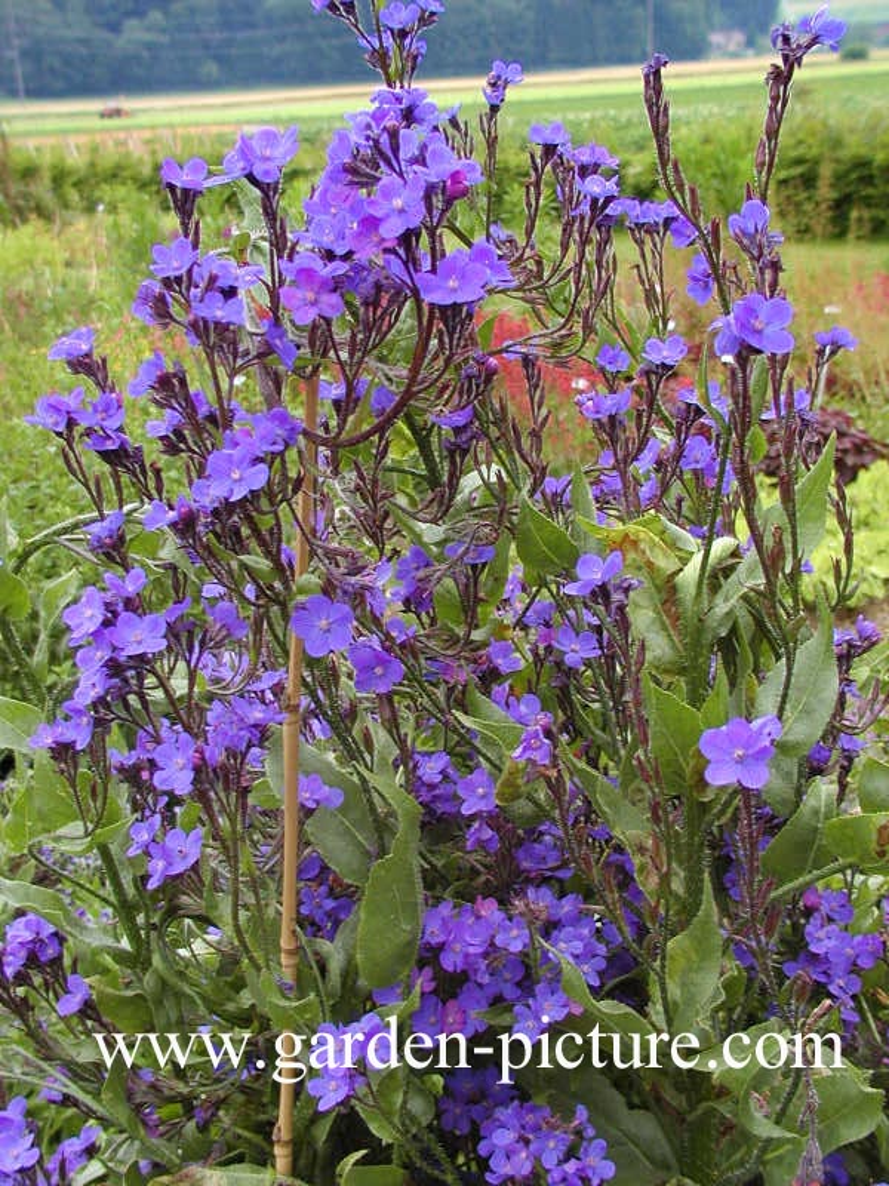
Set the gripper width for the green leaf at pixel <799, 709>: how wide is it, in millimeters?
~26 mm
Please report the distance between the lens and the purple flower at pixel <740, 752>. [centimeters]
~59.8 cm
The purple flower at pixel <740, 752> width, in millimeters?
~23 mm
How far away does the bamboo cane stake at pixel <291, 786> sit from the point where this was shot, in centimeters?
~64.2 cm
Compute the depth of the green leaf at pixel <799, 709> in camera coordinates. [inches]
~25.7 in
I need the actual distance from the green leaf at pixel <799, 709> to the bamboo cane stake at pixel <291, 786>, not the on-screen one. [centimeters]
~17.4 cm
